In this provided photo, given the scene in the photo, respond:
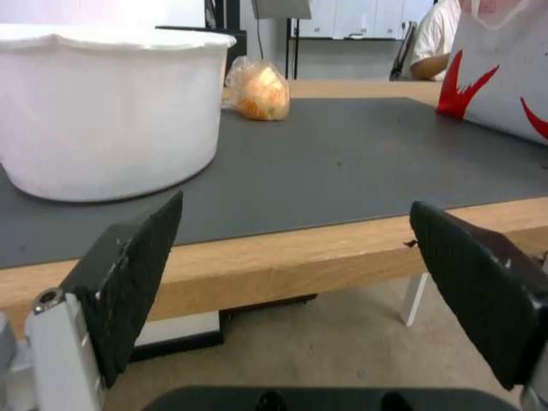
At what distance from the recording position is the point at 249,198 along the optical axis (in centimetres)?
26.9

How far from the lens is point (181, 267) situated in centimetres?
19.9

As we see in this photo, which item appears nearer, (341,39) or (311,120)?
(311,120)

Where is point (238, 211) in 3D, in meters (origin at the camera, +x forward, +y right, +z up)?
(0.251, -0.030, -0.002)

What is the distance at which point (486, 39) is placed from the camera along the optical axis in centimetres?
42.6

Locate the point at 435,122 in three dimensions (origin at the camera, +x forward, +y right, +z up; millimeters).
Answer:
(501, 296, 117)

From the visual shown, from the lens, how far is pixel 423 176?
319mm

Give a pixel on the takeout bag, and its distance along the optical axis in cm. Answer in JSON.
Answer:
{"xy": [502, 74], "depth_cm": 41.7}

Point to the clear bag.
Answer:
(260, 91)

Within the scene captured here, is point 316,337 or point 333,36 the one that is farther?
point 333,36

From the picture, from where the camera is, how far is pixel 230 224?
0.236 metres

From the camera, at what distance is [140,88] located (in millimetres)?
214

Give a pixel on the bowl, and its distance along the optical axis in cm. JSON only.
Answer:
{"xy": [108, 108], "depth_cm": 21.3}

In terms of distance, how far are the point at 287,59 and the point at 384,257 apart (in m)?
2.705

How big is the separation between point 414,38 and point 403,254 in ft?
7.286

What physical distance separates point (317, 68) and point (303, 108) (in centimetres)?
273.5

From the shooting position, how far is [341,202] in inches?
10.59

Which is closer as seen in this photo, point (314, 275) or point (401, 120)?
point (314, 275)

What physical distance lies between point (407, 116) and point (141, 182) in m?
0.476

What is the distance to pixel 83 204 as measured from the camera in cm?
25.2
